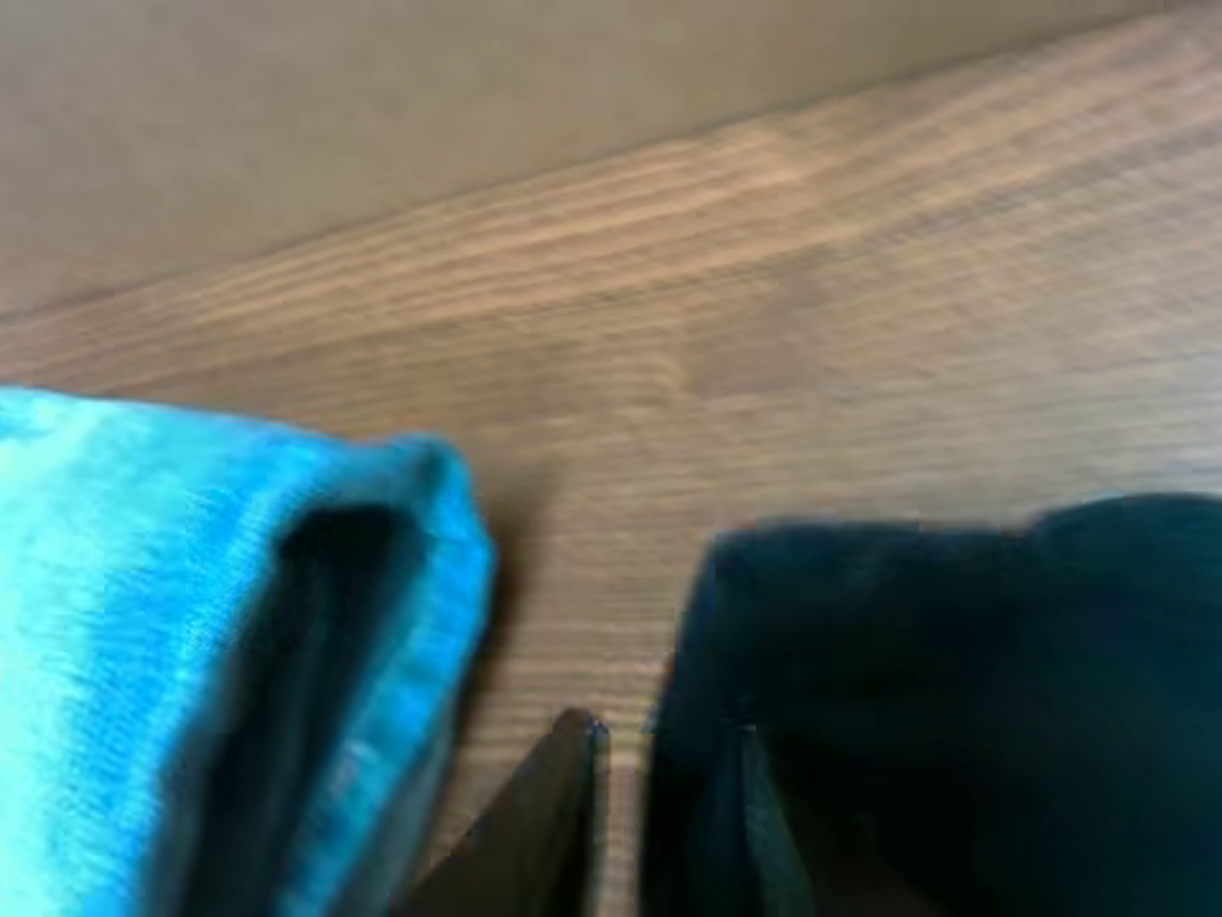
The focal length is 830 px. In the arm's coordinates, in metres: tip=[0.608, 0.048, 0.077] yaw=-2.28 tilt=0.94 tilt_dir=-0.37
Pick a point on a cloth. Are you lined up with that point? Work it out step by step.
Cloth: at (179, 584)
Spot straight below the gripper: (836, 782)
Error right in the picture: about -0.089 m
Error up in the picture: about 0.029 m
Picture right, in the arm's axes = (cos(yaw), sin(yaw)) = (cos(-2.28), sin(-2.28)) = (-0.651, -0.759)
Picture up, in the arm's axes = (-sin(yaw), cos(yaw)) = (0.759, -0.651)
Move = error right * picture right + error up * picture up = -0.089 * (-0.651, -0.759) + 0.029 * (0.759, -0.651) = (0.080, 0.049) m
Target = tip + move = (0.608, 0.048) + (0.080, 0.049) = (0.688, 0.097) m
Length of the move = sqrt(0.080^2 + 0.049^2) = 0.094 m
Lined up (within 0.02 m)? 0.094 >= 0.02, so no
